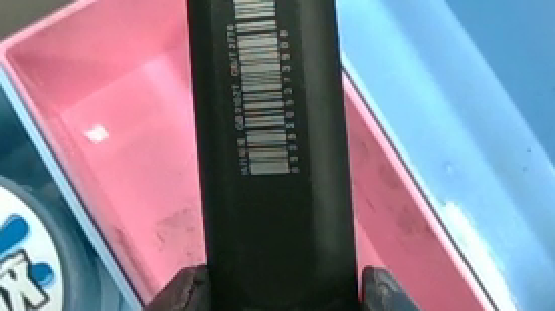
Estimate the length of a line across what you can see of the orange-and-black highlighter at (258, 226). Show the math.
Physical size ≈ 2.4 cm
Opposite edges: (206, 231), (352, 219)
Size in pixels = √((352 − 206)² + (231 − 219)²) = 146 px
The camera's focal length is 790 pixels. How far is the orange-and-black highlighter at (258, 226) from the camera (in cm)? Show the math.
Distance = focal length × physical size ÷ size in pixels = 790 × 2.4 ÷ 146 = 13.0 cm
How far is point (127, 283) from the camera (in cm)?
18.9
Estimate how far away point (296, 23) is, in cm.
12.9
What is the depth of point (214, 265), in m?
0.13
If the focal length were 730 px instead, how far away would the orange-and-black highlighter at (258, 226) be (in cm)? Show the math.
Distance = focal length × physical size ÷ size in pixels = 730 × 2.4 ÷ 146 = 12.0 cm
